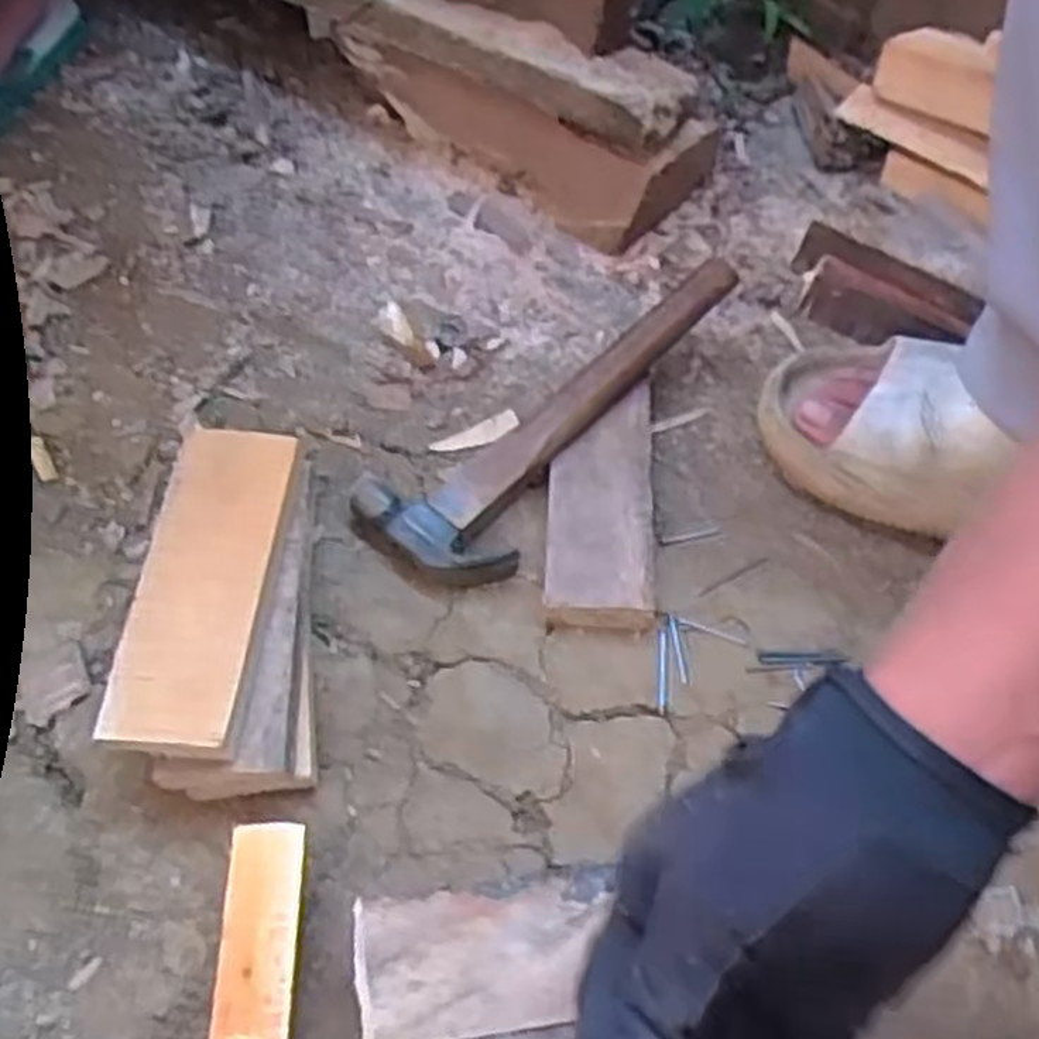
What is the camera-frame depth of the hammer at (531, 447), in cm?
64.4
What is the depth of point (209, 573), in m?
0.519
